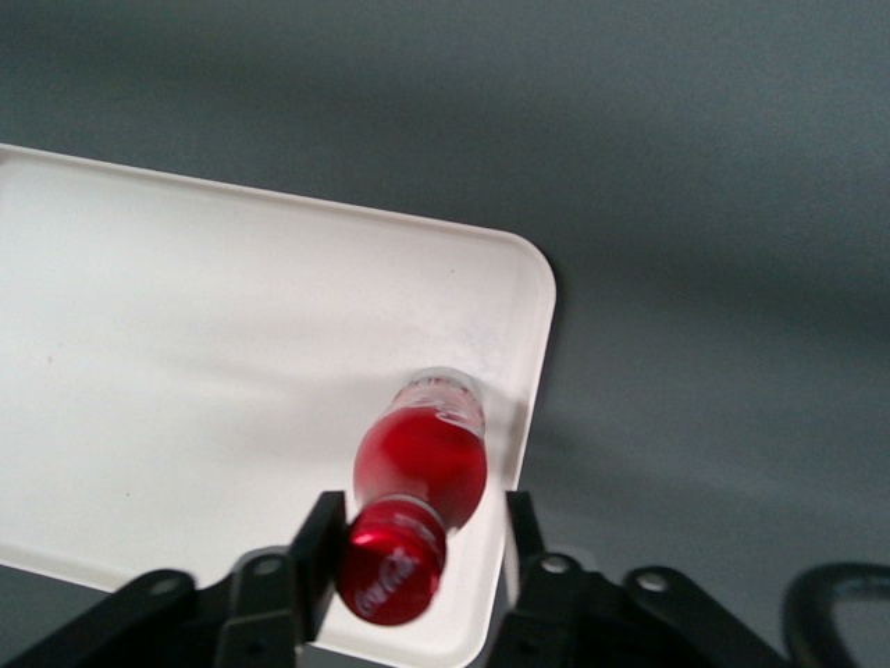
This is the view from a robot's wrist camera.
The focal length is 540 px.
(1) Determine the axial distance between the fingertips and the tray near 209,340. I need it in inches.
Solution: Roughly 7.0in.
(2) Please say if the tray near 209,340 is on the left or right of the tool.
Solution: Left.
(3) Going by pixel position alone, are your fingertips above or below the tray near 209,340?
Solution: Below.
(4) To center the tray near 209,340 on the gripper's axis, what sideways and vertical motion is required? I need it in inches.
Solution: Left by 5.5in; up by 1.1in.
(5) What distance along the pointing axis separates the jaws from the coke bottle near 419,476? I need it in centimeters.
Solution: Roughly 1.9cm.
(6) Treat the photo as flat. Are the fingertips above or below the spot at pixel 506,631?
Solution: Above.
